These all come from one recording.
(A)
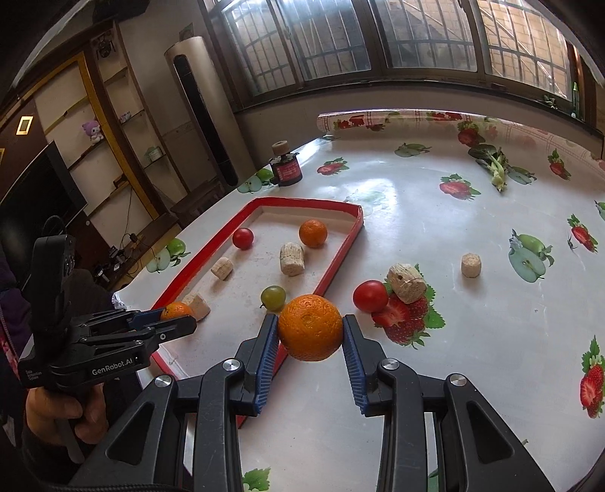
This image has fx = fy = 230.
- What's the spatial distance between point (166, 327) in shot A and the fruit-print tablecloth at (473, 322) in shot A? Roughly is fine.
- The Euclidean distance from point (166, 327) in shot A to the fruit-print tablecloth at (473, 322) in shot A measures 0.28m.
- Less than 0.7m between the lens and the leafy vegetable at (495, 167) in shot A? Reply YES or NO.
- YES
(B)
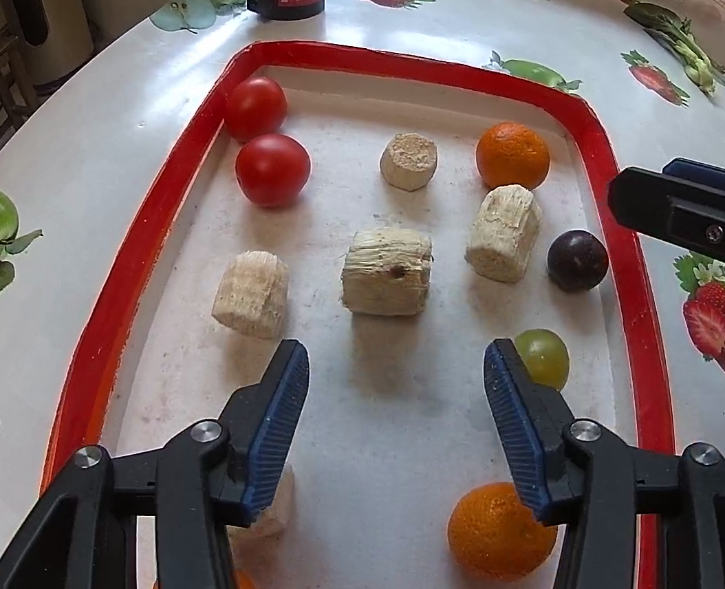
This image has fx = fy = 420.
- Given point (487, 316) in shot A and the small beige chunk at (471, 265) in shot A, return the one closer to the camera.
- Checking point (487, 316) in shot A against the small beige chunk at (471, 265) in shot A, the one with less depth is point (487, 316) in shot A.
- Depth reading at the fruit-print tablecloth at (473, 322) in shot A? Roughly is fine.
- The camera sees the fruit-print tablecloth at (473, 322) in shot A at a depth of 0.18m.
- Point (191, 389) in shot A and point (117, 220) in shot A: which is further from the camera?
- As for point (191, 389) in shot A and point (117, 220) in shot A, the farther away is point (117, 220) in shot A.
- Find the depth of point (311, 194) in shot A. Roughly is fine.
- The z-distance from the camera to point (311, 194) in shot A is 0.42m.
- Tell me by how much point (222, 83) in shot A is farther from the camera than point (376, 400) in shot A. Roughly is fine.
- Depth-wise, point (222, 83) in shot A exceeds point (376, 400) in shot A by 1.47m.
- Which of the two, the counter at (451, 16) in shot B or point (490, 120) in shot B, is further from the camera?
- Of the counter at (451, 16) in shot B and point (490, 120) in shot B, the one farther from the camera is the counter at (451, 16) in shot B.
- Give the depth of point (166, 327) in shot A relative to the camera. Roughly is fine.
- Point (166, 327) in shot A sits 0.17m from the camera.
